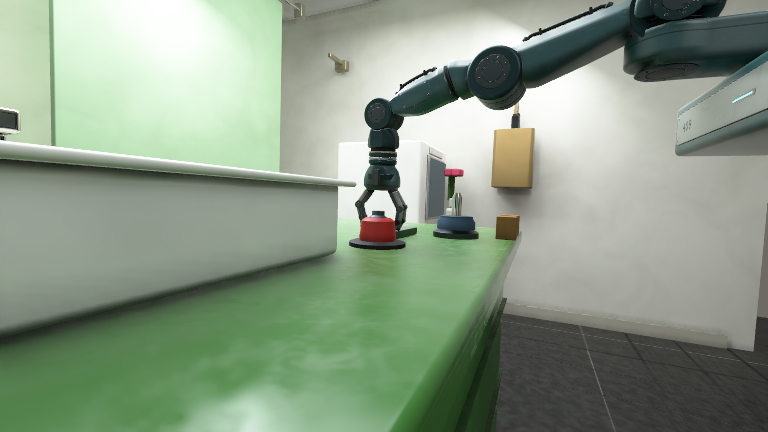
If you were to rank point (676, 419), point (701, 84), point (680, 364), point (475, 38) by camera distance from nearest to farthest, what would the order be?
point (676, 419)
point (680, 364)
point (701, 84)
point (475, 38)

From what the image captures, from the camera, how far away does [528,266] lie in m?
2.919

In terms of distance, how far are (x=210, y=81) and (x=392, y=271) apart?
7.775 ft

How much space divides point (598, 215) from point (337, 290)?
2.909 metres

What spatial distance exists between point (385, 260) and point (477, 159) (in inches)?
106.65

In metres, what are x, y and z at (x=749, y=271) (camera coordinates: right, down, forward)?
(2.496, 0.379, 2.351)

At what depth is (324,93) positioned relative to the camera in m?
3.680

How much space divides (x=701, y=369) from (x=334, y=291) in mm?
2738

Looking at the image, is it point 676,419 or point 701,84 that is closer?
point 676,419

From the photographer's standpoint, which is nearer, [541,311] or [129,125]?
[129,125]

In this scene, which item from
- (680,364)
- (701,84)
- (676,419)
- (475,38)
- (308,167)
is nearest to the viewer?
(676,419)

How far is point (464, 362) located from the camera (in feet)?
0.885

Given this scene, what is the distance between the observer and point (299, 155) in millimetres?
3842

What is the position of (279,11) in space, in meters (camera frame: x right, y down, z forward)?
(-0.862, -1.686, 2.840)

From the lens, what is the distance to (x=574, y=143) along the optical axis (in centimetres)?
274.8

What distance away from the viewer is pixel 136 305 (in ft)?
0.966

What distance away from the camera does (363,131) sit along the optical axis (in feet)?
11.508

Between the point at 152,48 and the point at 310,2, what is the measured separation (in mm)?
2025

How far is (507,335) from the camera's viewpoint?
8.186ft

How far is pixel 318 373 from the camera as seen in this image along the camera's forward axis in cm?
19.3

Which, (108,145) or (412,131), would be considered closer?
(108,145)

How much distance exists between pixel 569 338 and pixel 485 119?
1864mm

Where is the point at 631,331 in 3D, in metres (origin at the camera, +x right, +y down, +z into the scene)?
(1.878, 0.877, 2.613)
